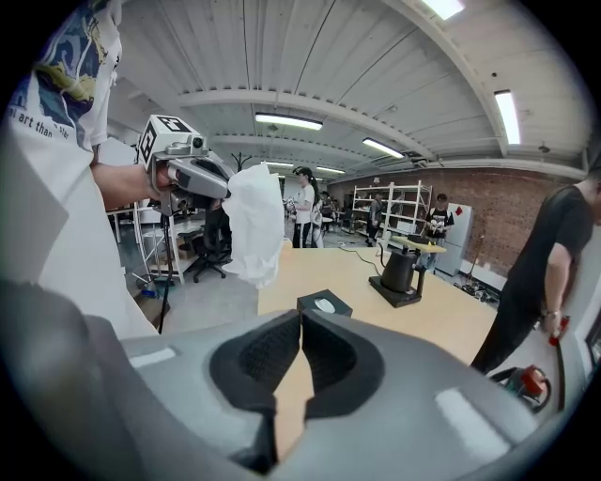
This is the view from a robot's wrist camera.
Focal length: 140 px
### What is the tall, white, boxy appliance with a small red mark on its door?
A refrigerator

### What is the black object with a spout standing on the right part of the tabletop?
A kettle

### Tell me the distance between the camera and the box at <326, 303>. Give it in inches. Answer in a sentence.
The box at <326, 303> appears at a camera distance of 14.3in.

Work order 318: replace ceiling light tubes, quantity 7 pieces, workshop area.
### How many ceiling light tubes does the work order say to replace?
The work order says to replace 7 pieces.

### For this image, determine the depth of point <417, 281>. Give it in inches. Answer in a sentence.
The camera is separated from point <417, 281> by 23.6in.

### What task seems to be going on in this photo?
Someone seems to be using a hand-held gripper to pull tissues from a box on the table.

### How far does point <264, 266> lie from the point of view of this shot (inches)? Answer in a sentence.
The estimated depth of point <264, 266> from the camera is 6.4in.

